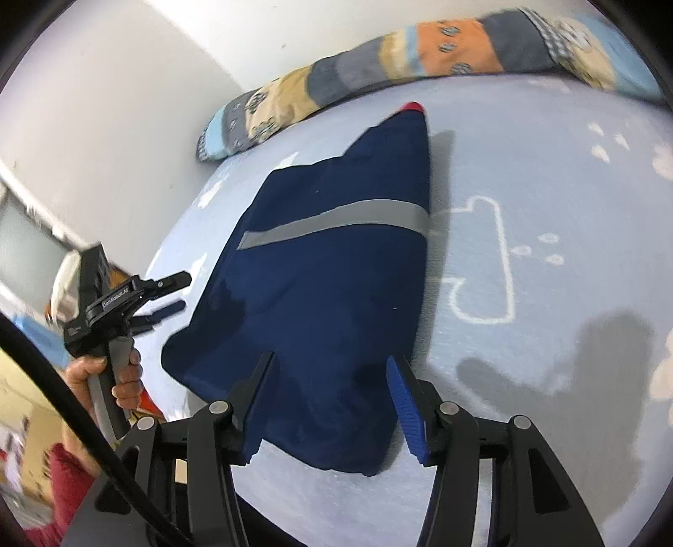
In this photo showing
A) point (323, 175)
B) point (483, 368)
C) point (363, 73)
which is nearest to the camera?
point (483, 368)

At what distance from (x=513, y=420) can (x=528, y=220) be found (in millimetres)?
187

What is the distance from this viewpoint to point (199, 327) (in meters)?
0.268

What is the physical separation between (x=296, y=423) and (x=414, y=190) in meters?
0.201

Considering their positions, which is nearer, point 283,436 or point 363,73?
point 283,436

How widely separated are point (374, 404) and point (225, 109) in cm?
105.2

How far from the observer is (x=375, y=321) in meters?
0.156

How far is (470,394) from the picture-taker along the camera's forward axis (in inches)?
5.58

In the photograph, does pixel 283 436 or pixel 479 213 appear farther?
pixel 479 213

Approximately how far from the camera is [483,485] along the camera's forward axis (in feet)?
0.339

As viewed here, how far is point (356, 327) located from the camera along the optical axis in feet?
0.529

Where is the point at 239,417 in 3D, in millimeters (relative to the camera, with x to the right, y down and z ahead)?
(-30, 41, 71)

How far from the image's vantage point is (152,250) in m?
0.809

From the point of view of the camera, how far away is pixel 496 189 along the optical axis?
0.203 m

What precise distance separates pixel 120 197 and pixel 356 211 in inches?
37.97

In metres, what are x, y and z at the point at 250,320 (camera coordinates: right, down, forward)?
(-0.076, 0.030, 0.231)

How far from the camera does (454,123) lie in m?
0.290

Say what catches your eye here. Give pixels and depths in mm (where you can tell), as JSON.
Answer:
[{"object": "navy jacket", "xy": [336, 261], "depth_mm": 196}, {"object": "white wall", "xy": [105, 84]}, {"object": "bed", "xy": [547, 210], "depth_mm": 163}, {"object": "patchwork bolster", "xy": [420, 55]}, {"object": "red sleeve", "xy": [63, 475]}]
